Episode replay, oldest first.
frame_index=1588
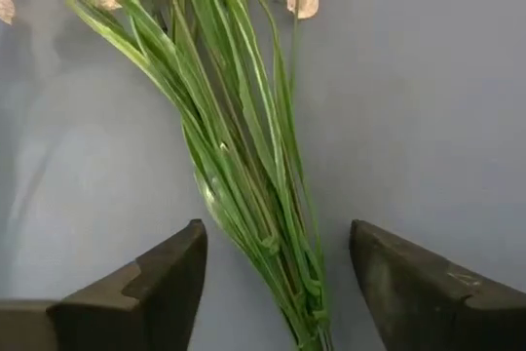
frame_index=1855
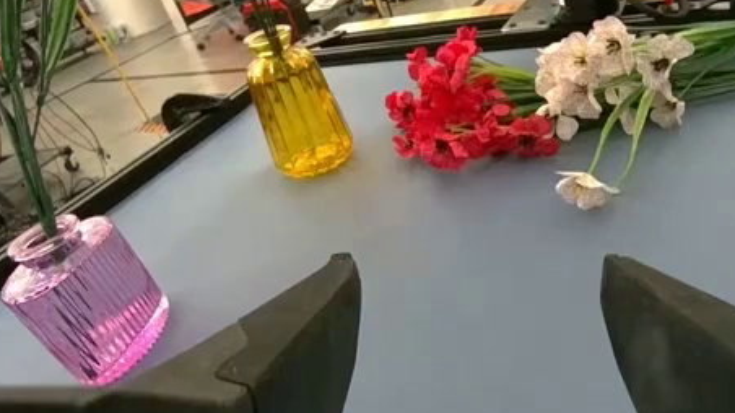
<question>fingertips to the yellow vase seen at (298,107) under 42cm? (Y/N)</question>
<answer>Y</answer>
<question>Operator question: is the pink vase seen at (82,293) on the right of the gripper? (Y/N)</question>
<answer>N</answer>
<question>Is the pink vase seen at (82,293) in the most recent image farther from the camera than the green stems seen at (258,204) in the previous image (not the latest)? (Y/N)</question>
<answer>Y</answer>
